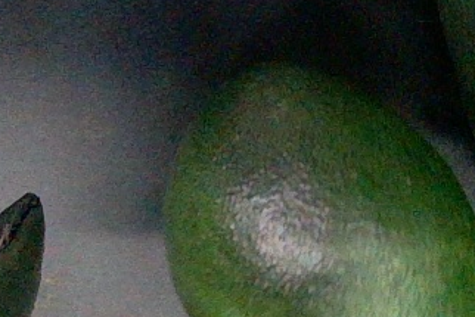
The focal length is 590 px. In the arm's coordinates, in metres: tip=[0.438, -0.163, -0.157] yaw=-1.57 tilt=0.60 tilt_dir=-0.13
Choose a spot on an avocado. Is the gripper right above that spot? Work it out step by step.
Avocado: pixel (340, 286)
Where the gripper would land: (282, 219)
Gap right in the picture ≈ 0.006 m
Gap up in the picture ≈ -0.008 m
Picture right, in the arm's axes = (cos(yaw), sin(yaw)) = (cos(-1.57), sin(-1.57)) = (0.001, -1.000)
Picture up, in the arm's axes = (-sin(yaw), cos(yaw)) = (1.000, 0.001)
Move = gap right · picture right + gap up · picture up = 0.006 · (0.001, -1.000) + (-0.008) · (1.000, 0.001) = (-0.008, -0.006) m
Target = tip + move = (0.438, -0.163) + (-0.008, -0.006) = (0.430, -0.169) m
Length of the move = √((-0.008)² + (-0.006)²) = 0.010 m
Lined up (within 0.02 m)? 0.010 < 0.02, so yes
